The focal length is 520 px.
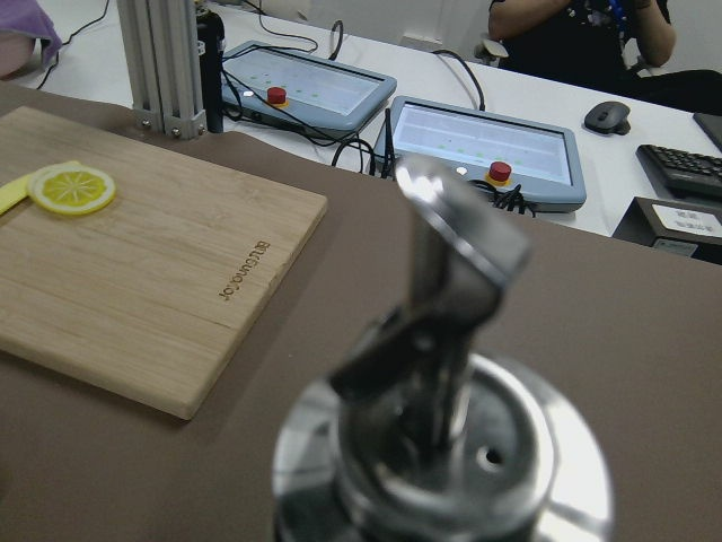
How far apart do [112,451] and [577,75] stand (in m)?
1.619

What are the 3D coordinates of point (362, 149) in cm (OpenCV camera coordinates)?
(0.0, -16.2, 70.7)

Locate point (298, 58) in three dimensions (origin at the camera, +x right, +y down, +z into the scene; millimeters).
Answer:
(-114, -375, 927)

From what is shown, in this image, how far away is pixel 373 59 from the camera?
1.047 meters

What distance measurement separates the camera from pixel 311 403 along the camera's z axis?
21.7 cm

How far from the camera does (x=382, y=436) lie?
0.184 m

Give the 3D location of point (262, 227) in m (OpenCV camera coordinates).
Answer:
(-0.083, -0.035, 0.433)

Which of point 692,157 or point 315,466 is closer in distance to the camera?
point 315,466

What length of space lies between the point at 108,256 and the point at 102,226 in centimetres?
3.8

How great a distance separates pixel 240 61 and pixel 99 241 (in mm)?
596

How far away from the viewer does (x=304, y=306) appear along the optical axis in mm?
397

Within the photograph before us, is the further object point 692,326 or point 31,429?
point 692,326

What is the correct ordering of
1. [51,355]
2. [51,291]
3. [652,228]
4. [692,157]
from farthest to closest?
[692,157] > [652,228] > [51,291] > [51,355]

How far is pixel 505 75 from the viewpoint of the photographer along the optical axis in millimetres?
1065

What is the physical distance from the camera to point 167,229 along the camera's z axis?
0.415 metres

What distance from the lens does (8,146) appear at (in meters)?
0.470

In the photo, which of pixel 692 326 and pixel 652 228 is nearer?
pixel 692 326

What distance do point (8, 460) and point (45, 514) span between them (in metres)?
0.042

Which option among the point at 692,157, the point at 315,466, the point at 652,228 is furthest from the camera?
the point at 692,157

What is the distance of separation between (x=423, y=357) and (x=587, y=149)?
0.826 meters

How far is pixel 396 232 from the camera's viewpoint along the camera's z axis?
477mm

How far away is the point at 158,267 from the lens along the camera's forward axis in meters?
0.384

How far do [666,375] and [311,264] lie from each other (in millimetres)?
287
